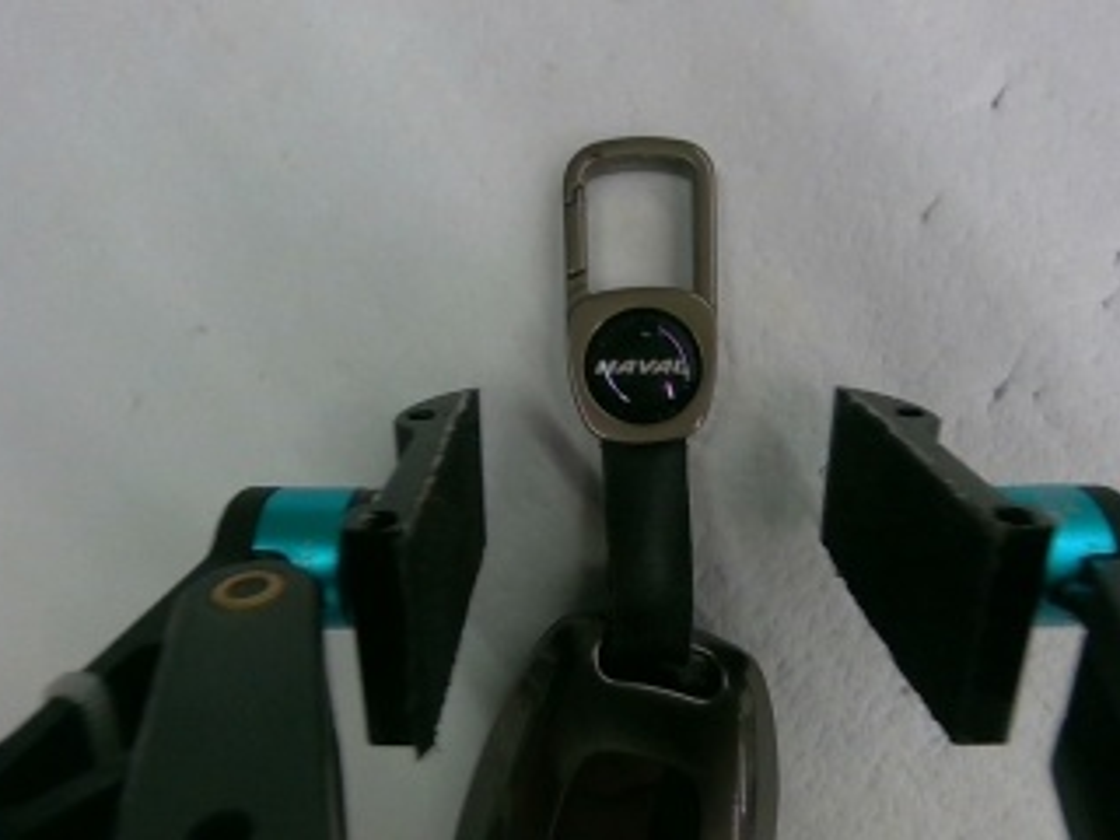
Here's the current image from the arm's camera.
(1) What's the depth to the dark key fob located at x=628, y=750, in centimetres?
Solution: 9.2cm
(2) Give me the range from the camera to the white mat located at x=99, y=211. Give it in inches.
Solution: 4.5in
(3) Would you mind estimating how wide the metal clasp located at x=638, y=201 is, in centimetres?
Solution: 2.1cm
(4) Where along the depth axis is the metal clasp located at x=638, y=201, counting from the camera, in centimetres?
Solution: 11.0cm
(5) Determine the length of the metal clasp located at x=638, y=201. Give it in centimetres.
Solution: 4.3cm
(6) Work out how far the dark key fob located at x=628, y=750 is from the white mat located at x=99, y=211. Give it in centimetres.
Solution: 10.8cm
